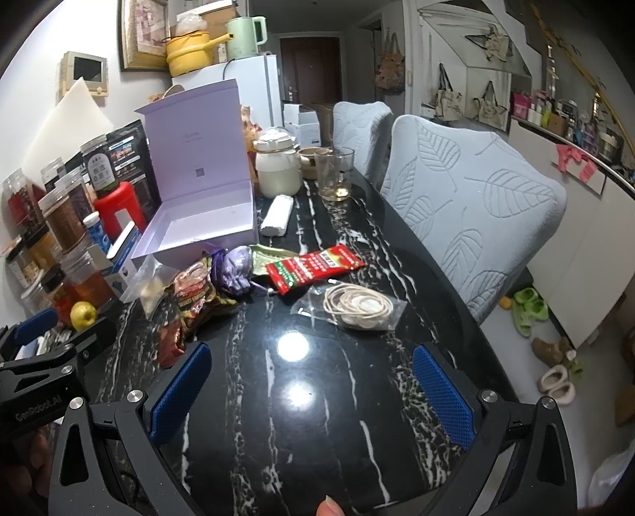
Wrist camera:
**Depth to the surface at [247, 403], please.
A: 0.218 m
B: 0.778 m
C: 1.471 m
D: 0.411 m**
A

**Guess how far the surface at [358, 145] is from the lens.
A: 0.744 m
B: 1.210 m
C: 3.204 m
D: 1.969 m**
A

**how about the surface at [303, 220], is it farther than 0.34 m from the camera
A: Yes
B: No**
A

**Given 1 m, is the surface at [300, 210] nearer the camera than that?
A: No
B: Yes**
B

